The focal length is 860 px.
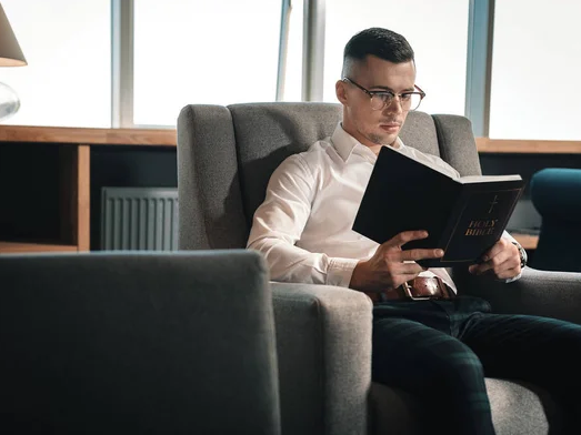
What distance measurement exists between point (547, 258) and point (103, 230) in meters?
1.50

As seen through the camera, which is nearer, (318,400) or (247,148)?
(318,400)

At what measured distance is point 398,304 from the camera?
5.79 ft

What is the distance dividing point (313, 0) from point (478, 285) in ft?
6.04

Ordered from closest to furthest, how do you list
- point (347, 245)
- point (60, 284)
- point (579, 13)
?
point (60, 284) → point (347, 245) → point (579, 13)

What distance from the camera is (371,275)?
1.70 metres

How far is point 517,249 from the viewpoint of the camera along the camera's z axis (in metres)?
1.87

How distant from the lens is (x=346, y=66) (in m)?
2.04

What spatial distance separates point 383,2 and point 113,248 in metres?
1.65

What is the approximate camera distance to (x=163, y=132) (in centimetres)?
259

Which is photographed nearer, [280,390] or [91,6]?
[280,390]

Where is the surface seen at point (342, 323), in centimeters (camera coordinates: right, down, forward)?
(8, 17, 139)

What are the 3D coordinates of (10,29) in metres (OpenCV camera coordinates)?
(-0.89, -0.60, 2.70)

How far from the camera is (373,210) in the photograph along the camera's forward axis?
5.53 feet

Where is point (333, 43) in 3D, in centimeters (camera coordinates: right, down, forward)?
(18, -74, 365)

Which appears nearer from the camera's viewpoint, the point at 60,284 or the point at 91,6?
the point at 60,284

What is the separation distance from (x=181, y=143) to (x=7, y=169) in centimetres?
113

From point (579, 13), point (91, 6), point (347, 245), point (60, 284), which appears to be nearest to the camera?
point (60, 284)

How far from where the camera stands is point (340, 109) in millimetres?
2206

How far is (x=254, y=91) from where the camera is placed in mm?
3561

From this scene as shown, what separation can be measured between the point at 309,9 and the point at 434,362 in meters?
2.36

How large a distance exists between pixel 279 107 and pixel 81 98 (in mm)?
1424

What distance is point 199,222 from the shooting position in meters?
1.92
